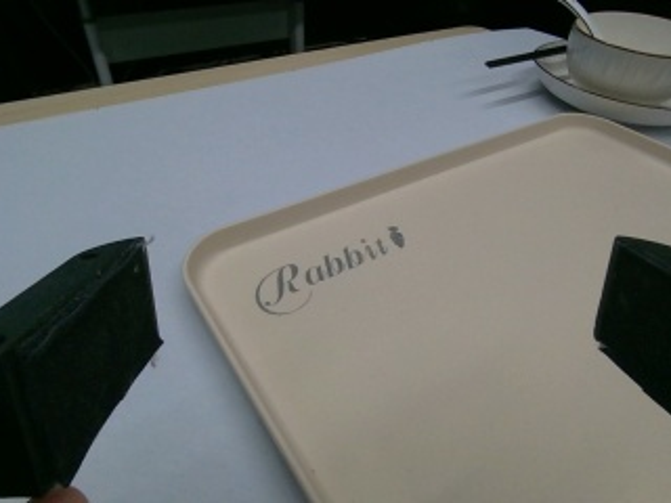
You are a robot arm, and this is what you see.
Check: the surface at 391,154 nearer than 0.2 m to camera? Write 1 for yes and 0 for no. 0
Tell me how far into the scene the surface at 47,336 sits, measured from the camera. ~0.064 m
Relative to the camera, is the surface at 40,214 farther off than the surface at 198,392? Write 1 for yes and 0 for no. 1
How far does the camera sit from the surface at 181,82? ~0.458 m
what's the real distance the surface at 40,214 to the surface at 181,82 ~0.230 m
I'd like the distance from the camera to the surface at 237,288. ~0.241 m
